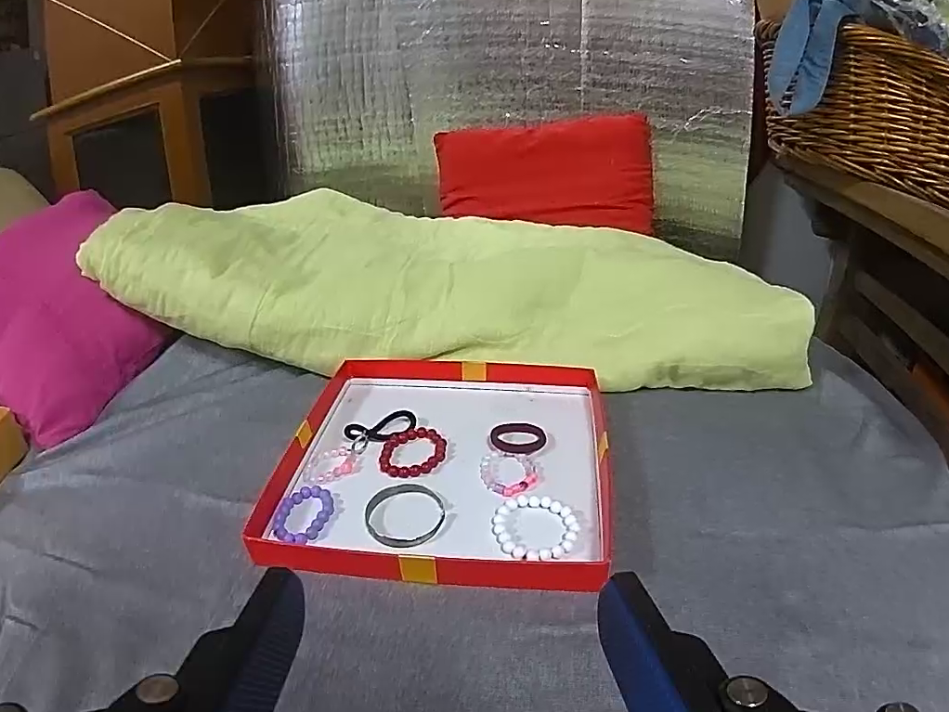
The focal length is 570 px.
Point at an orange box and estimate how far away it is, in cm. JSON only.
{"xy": [588, 575], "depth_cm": 36.3}
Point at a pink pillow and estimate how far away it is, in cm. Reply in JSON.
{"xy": [16, 311], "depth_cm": 57.9}
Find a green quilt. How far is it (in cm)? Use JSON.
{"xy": [315, 281], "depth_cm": 64.1}
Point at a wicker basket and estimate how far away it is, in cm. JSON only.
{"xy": [888, 135], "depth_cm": 49.4}
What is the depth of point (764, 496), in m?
0.44
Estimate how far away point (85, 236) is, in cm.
68.0
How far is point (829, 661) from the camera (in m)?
0.30
